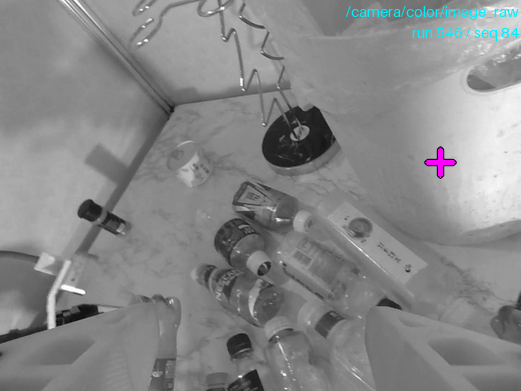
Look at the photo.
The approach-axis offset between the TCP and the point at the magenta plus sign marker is 0.163 meters.
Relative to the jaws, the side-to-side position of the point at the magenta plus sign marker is 0.135 meters right.
